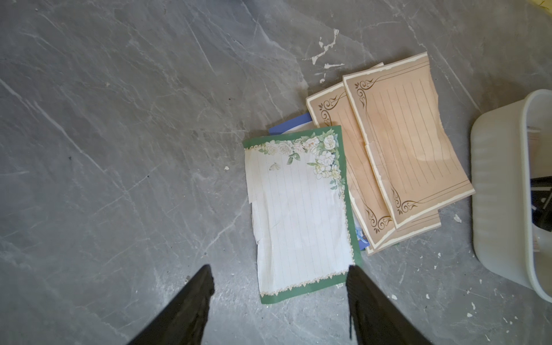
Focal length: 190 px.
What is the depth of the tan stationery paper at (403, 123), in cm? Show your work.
True span ≈ 18.3 cm
Edge pixels: (383, 66), (434, 210)
Span in pixels = √((434 − 383)² + (210 − 66)²) = 153 px
Distance = focal length × true span / span in pixels = 190 × 18.3 / 153 = 22.7 cm
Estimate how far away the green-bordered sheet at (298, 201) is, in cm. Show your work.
True span ≈ 17.1 cm
Edge pixels: (288, 134), (312, 291)
Span in pixels = √((312 − 288)² + (291 − 134)²) = 159 px
Distance = focal length × true span / span in pixels = 190 × 17.1 / 159 = 20.4 cm
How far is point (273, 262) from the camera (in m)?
0.21
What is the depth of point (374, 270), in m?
0.24
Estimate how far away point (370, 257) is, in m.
0.24
